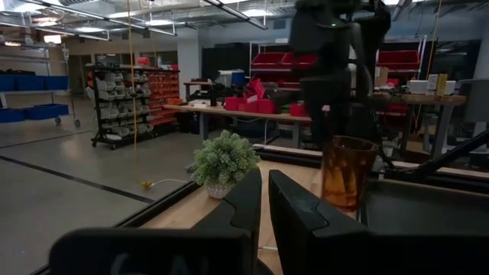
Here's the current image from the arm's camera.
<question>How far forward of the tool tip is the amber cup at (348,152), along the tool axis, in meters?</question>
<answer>about 0.277 m</answer>
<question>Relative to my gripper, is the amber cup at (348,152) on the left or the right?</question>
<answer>right</answer>
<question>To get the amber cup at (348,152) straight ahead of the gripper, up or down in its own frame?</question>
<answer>down</answer>
